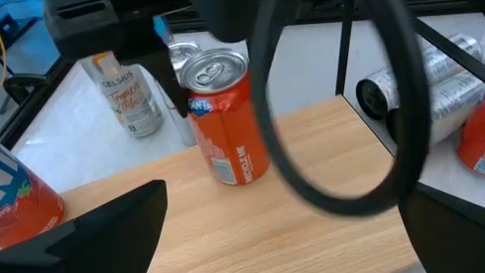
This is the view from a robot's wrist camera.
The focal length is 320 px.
Are the gripper and the orange can aligned to within 1 centimetre? True or false?
=> False
Estimate how much forward motion is left before the fingertips draw even with the orange can. (Unit: cm) Roughly is fine.
=> 14 centimetres
